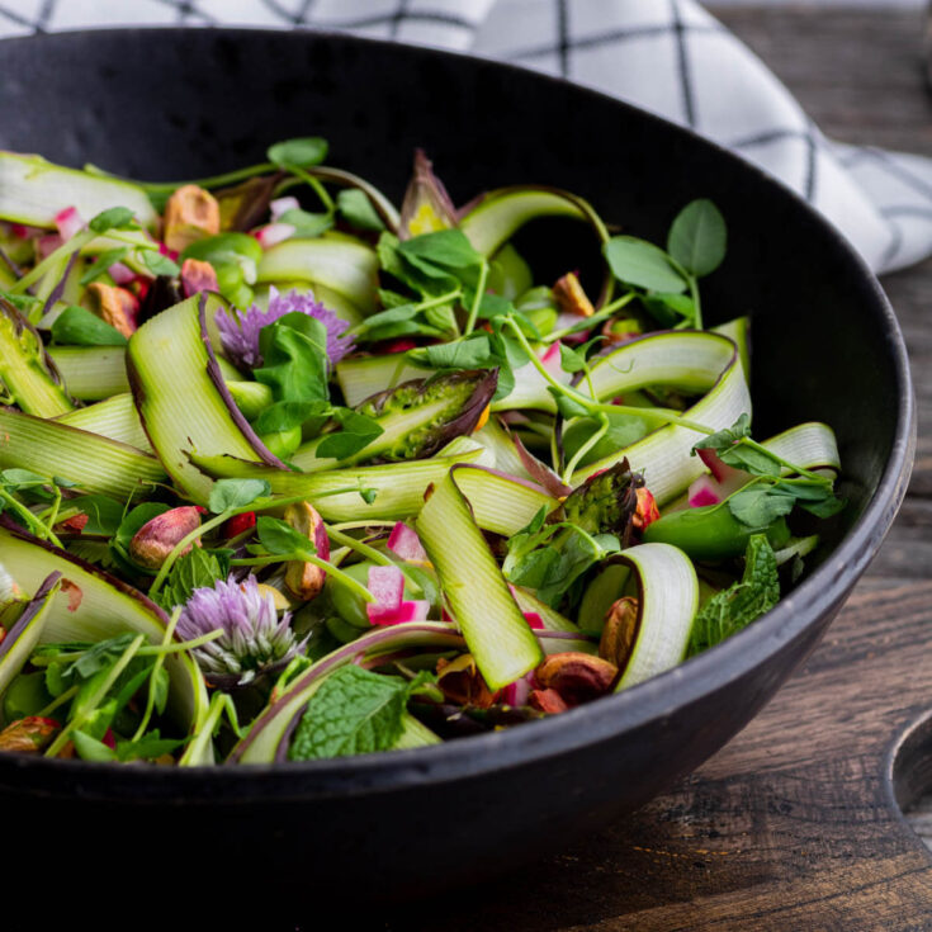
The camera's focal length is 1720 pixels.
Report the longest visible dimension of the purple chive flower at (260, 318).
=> 1.1 inches
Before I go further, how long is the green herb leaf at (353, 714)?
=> 1.1 inches
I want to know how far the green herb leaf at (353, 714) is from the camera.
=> 12.0 inches
